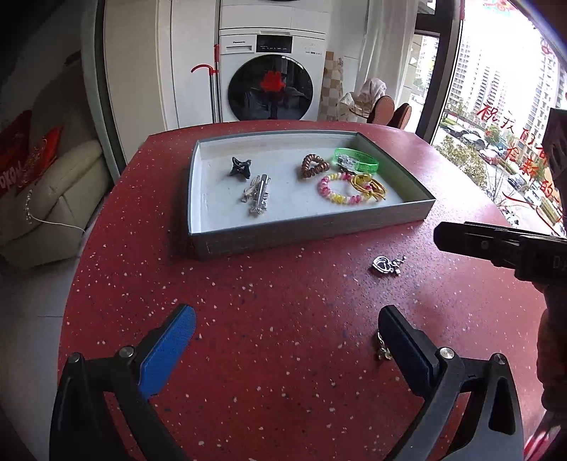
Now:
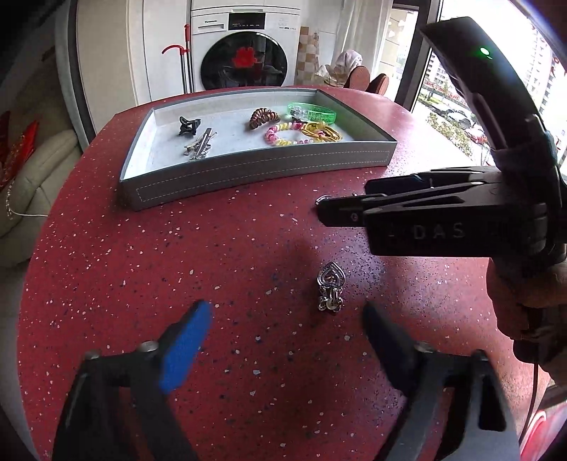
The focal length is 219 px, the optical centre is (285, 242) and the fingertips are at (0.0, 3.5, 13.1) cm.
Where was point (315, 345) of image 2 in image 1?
[375, 386]
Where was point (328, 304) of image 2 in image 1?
[386, 354]
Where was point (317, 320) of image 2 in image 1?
[377, 367]
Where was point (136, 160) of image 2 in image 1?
[195, 207]
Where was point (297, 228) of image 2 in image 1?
[358, 287]
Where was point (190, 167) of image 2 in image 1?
[260, 227]
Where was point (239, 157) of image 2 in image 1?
[305, 220]
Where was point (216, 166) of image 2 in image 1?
[284, 227]
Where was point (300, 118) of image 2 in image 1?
[347, 168]
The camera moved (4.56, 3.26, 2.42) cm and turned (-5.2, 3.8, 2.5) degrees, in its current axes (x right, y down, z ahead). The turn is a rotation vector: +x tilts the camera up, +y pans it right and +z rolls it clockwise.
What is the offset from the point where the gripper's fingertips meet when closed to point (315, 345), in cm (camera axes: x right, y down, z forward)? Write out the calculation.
Match in image 1: (375, 386)
Lens distortion: too large to triangulate
Depth by eye ≈ 11.9 cm
Right of the camera ≈ 1.8 cm
Down from the camera ≈ 6.1 cm
Offset = (right, down, depth) − fingertips = (1.8, 6.1, 11.9) − (0.0, 3.5, 13.1) = (1.8, 2.6, -1.2) cm
Between the fingers? no
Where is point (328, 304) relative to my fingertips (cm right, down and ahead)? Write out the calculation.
Match in image 1: (386, 354)
Lens distortion: too large to triangulate
Depth by eye ≈ 12.9 cm
Right of the camera ≈ 2.6 cm
Down from the camera ≈ 3.8 cm
Offset = (right, down, depth) − fingertips = (2.6, 3.8, 12.9) − (0.0, 3.5, 13.1) = (2.6, 0.3, -0.2) cm
Between the fingers? maybe
